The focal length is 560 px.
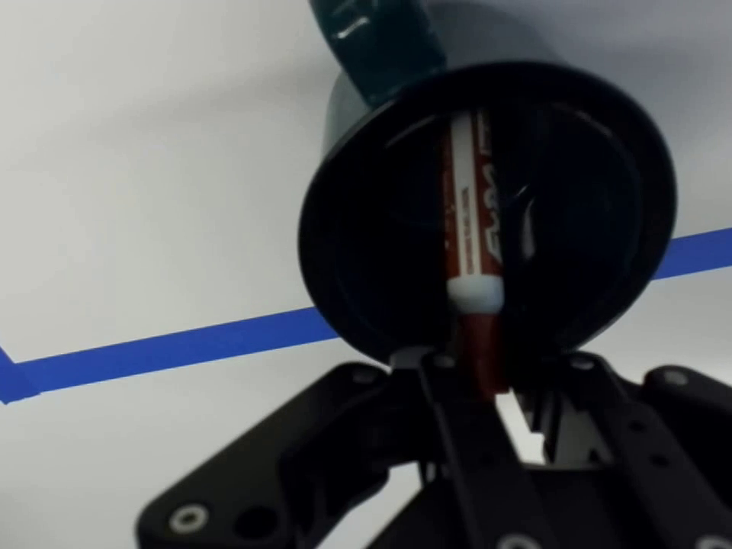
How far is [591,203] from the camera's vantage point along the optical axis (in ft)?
0.60

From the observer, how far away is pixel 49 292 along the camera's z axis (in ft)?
0.90

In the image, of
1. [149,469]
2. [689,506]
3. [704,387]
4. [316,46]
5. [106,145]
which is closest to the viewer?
[689,506]

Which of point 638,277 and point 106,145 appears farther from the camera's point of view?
point 106,145

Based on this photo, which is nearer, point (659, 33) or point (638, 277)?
point (638, 277)

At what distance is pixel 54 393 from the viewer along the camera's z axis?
31.7 centimetres

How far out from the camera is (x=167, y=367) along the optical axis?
30.8 centimetres

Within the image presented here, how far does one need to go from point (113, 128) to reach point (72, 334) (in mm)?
121

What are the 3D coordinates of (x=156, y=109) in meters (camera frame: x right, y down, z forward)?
(-0.082, -0.065, 0.222)

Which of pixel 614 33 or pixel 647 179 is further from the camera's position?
pixel 614 33

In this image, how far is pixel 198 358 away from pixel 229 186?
0.11m

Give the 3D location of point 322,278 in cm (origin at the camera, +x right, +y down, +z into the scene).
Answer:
(-1.3, 0.1, 16.3)

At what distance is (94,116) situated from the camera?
22.3 centimetres

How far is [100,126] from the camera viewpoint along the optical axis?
0.23 metres

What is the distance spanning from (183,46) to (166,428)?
0.740 feet

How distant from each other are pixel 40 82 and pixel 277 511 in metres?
0.20

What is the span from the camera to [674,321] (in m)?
0.30

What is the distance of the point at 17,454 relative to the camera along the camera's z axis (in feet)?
1.14

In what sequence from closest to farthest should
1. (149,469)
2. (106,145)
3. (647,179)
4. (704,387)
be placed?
(704,387) < (647,179) < (106,145) < (149,469)

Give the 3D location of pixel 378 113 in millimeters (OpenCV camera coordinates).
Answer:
(3, -39, 136)

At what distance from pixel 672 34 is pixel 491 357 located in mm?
149

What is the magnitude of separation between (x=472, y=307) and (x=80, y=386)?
0.25 metres

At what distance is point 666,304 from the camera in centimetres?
29.1
